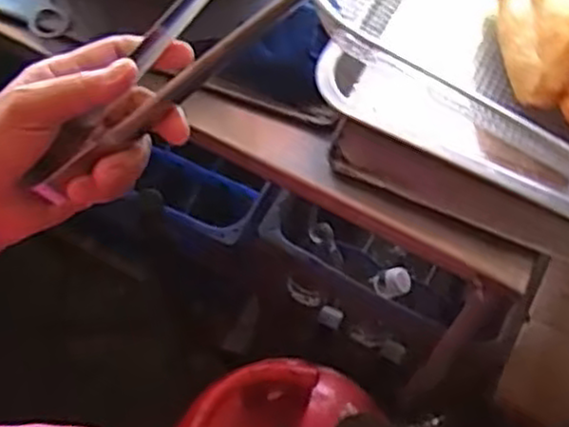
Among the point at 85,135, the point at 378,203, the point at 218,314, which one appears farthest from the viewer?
the point at 218,314

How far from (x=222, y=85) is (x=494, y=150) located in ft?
0.709

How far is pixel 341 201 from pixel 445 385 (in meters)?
0.371

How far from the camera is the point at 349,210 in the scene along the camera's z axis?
1.896 ft

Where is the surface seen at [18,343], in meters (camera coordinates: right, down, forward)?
(-0.406, 0.195, 1.194)

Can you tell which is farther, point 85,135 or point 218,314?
point 218,314

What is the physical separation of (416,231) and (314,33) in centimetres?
17.0

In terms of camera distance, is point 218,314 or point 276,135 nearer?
point 276,135

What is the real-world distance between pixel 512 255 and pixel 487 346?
0.920ft

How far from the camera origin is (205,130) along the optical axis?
58.6 centimetres

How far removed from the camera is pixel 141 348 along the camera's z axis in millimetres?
1235

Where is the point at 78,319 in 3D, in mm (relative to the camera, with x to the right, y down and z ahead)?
(-324, 163, 1221)

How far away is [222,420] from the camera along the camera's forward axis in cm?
87.8

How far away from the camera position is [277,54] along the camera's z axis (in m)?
0.559

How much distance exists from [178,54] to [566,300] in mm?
709

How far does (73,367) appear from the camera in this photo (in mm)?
1213

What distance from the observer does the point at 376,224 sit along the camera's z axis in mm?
574

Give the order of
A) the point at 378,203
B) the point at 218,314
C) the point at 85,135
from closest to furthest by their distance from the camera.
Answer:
the point at 85,135 → the point at 378,203 → the point at 218,314

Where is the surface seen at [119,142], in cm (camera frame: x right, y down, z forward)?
(-8.1, -3.6, 36.9)

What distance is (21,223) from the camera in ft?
1.219

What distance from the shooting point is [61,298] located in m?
1.215

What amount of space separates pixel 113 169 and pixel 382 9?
31.3 cm
